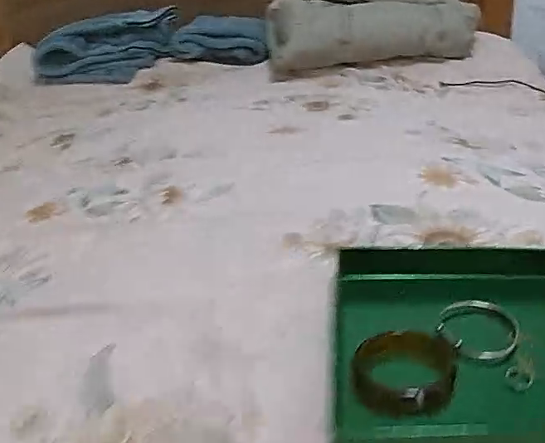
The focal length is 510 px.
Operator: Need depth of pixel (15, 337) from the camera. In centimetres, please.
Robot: 44.7 cm
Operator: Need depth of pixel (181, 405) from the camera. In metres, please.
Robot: 0.345 m
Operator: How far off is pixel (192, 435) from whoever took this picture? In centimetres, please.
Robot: 32.0 cm
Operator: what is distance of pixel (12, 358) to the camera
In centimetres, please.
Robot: 41.8 cm
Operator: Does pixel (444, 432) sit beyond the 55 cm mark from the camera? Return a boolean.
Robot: false
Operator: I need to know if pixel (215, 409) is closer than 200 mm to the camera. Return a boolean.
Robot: false
